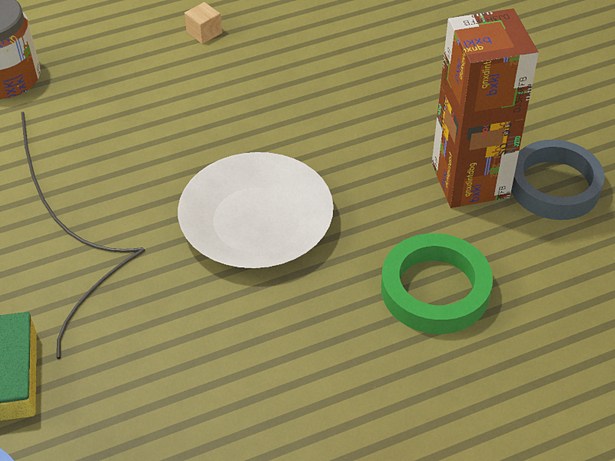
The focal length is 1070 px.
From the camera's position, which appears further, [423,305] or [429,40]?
[429,40]

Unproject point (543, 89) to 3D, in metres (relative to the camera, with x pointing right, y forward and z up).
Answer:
(0.284, 1.287, 0.170)

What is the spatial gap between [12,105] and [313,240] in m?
0.425

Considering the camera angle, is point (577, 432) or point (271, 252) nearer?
point (577, 432)

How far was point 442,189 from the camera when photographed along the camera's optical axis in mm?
1182

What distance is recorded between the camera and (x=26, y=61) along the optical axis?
1262 millimetres

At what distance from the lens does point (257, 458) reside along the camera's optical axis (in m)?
0.968

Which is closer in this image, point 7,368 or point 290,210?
point 7,368

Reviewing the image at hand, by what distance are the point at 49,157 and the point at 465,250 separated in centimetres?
48.3

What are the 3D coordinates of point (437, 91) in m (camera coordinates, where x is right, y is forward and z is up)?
(0.156, 1.287, 0.168)

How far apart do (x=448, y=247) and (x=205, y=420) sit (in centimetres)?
30.5

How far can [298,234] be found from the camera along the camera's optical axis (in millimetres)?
1132

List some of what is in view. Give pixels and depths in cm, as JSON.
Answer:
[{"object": "box", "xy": [482, 105], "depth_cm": 105.4}]

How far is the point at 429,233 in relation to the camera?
1.109 m

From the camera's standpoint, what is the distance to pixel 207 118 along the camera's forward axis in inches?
49.57

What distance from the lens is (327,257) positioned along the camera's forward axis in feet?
3.675

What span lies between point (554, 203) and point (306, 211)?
264 mm

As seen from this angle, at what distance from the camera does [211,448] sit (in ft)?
3.200
